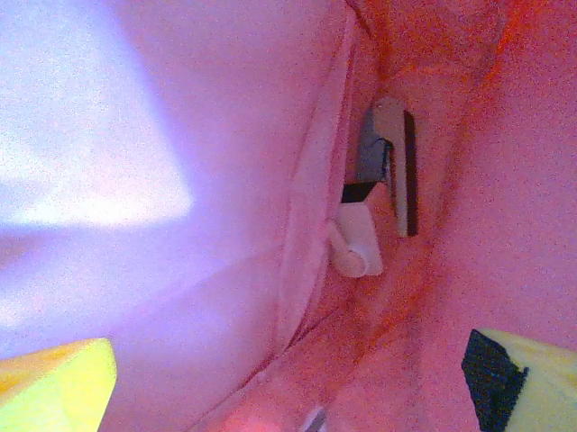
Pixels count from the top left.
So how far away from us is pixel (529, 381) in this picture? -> approximately 2.7 in
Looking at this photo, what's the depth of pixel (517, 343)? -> approximately 3.2 in
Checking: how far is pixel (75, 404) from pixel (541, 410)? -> approximately 3.8 in
